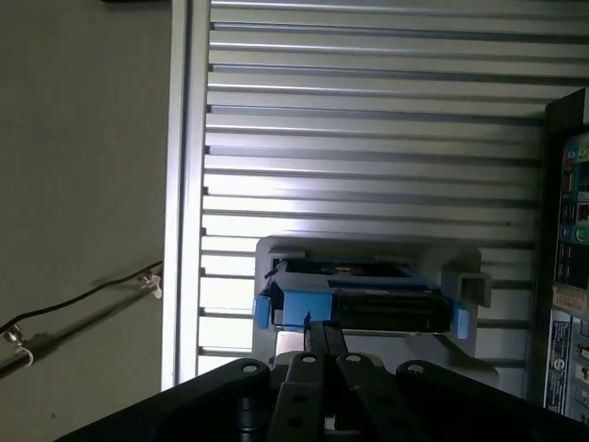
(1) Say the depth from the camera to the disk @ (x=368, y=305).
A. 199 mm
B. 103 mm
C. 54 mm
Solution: A.
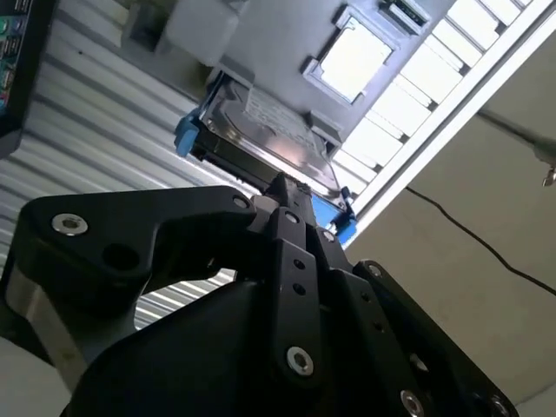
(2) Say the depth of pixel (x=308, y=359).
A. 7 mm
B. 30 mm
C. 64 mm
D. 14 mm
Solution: C.
